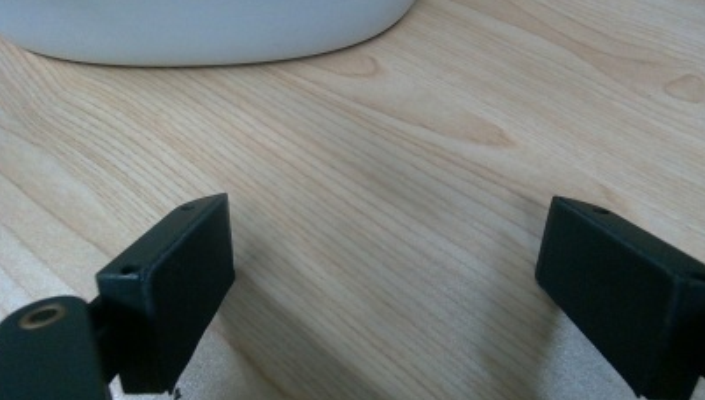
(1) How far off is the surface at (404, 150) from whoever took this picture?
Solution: 120 mm
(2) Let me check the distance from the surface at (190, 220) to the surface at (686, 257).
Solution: 88 mm
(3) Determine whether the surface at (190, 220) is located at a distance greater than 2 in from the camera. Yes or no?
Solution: yes
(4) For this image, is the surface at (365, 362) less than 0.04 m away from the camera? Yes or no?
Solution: no
